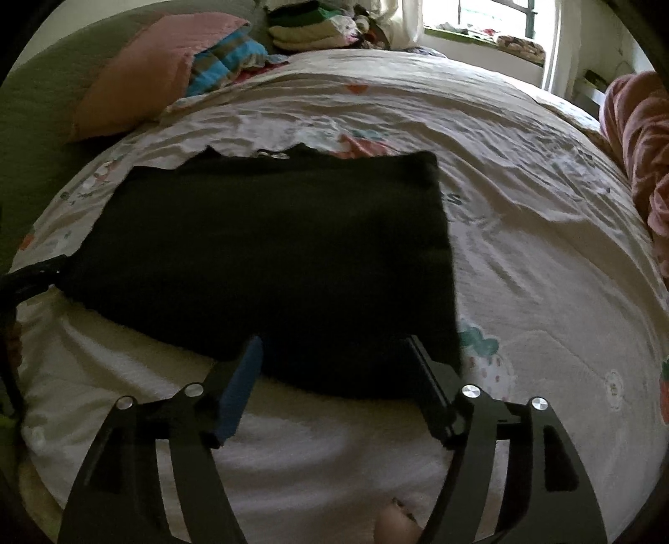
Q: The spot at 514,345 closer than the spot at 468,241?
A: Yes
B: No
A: A: Yes
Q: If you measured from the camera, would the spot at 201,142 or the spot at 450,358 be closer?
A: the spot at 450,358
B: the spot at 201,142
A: A: the spot at 450,358
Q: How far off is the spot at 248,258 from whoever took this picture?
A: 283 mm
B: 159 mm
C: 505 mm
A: B: 159 mm
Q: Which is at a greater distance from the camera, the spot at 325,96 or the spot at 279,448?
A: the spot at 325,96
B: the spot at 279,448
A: A: the spot at 325,96
